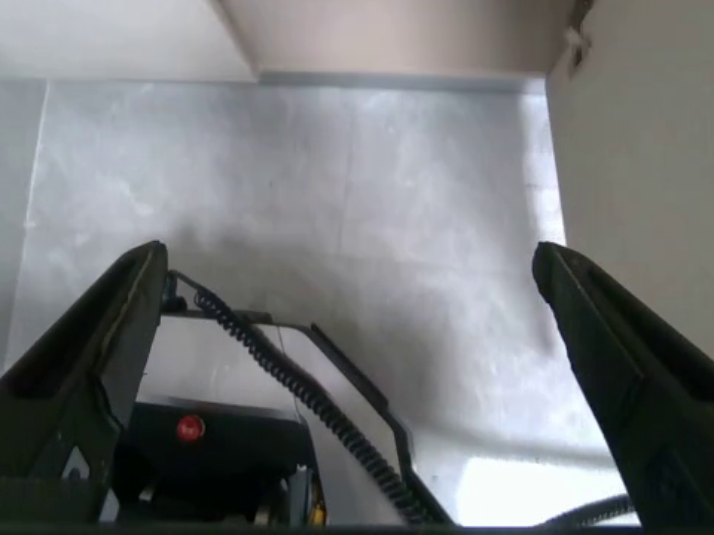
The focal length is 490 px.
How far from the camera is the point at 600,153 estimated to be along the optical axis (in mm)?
498

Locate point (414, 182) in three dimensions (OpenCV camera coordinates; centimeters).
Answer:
(8.5, -13.0, 74.8)

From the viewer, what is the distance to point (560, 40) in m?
0.611

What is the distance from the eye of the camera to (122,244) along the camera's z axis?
787 millimetres

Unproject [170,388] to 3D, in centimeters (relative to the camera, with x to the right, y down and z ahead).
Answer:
(-20.0, 13.0, 50.7)

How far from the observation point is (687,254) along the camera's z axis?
14.47 inches

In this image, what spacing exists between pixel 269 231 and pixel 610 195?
18.58 inches

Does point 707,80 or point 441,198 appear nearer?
point 707,80

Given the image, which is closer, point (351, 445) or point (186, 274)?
point (351, 445)

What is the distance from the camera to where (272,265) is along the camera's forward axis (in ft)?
2.485

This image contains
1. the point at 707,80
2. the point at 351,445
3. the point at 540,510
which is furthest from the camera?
the point at 540,510

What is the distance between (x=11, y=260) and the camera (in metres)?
0.791

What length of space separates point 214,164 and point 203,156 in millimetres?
25

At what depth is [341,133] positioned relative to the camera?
0.769m

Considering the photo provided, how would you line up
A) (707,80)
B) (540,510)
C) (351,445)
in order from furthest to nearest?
(540,510) > (351,445) > (707,80)

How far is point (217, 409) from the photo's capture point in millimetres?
502

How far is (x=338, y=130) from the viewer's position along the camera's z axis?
0.770 metres

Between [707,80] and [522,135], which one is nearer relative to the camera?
[707,80]

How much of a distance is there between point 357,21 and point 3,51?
505 millimetres

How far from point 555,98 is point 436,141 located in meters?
0.190

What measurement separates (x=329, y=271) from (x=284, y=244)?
83 mm

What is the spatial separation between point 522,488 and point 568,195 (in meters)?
0.398

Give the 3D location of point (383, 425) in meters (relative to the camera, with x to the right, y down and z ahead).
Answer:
(0.024, 0.153, 0.474)
